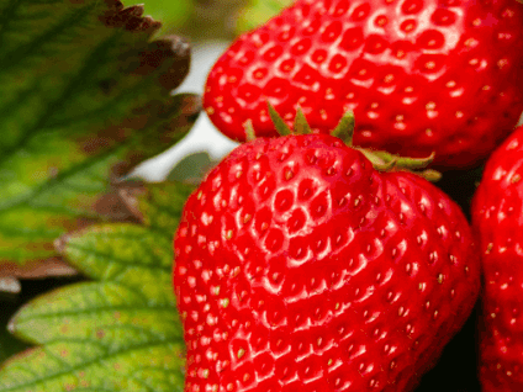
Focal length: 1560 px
The camera's distance to the strawberry calyx near 347,137 comes out to 16 centimetres.
